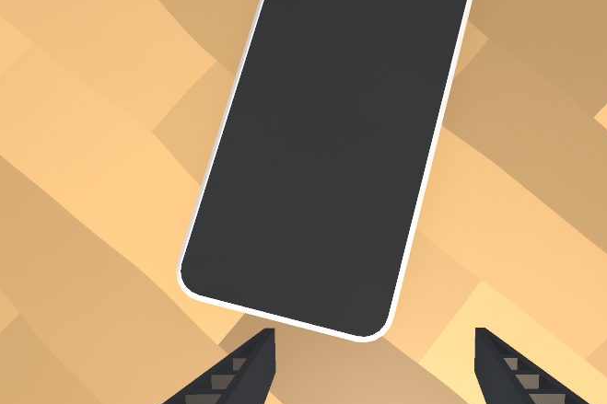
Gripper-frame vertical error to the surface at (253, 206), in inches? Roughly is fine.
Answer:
up 2
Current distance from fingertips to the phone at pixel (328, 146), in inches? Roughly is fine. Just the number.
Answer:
3
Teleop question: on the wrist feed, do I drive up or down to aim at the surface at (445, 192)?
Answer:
up
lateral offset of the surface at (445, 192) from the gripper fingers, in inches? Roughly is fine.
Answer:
right 1
